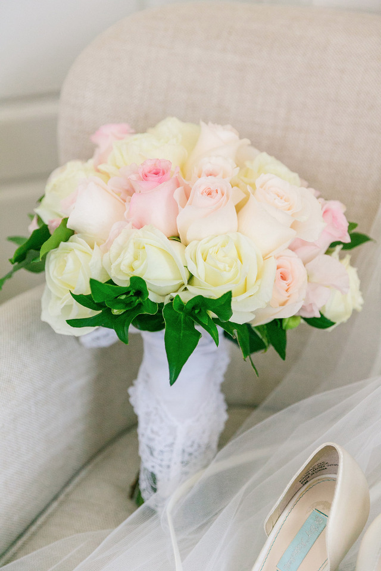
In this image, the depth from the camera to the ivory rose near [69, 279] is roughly 19.7 inches.
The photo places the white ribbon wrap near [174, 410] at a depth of 22.5 inches.
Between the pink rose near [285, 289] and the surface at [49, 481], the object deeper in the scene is the surface at [49, 481].
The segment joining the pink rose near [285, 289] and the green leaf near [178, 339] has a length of 3.1 inches.
